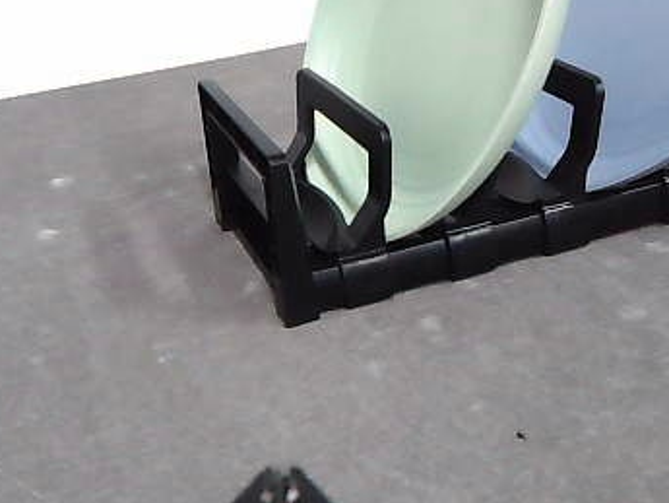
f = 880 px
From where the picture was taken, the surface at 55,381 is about 35.6 centimeters away.
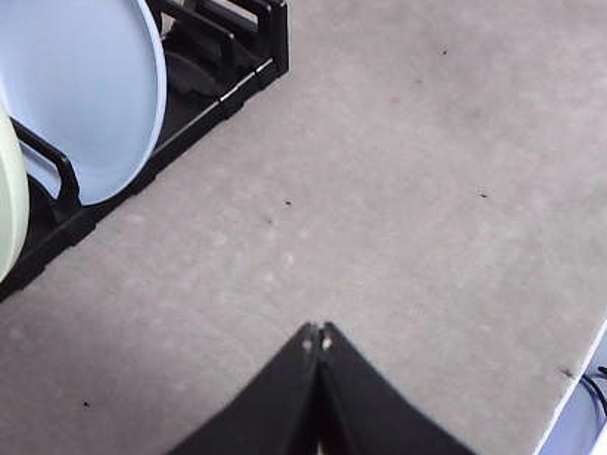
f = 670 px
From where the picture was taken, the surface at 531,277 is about 51.4 centimeters away.
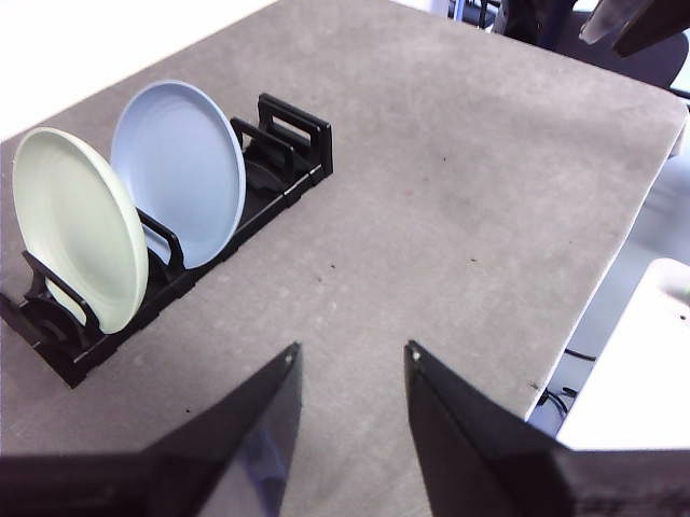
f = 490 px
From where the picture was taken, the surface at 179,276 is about 53.2 centimeters away.
